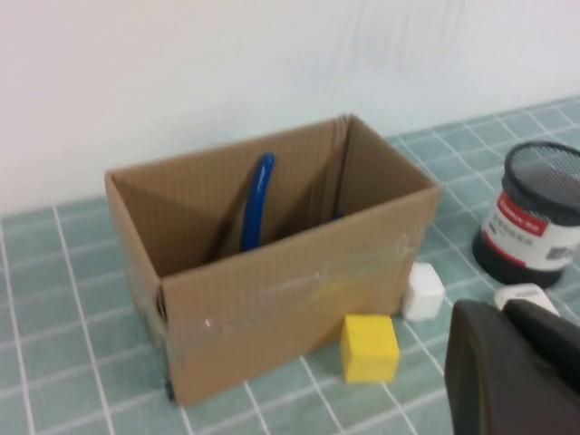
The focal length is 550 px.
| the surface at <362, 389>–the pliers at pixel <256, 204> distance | 15.9 centimetres |
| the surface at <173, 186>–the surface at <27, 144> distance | 18.5 centimetres |
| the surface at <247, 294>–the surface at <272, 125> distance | 29.7 centimetres |
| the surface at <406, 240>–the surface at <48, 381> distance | 27.6 centimetres |
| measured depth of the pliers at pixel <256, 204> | 41.0 centimetres |
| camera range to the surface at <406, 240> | 38.8 centimetres |
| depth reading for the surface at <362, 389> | 41.2 centimetres |
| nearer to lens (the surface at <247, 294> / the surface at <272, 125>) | The surface at <247, 294> |
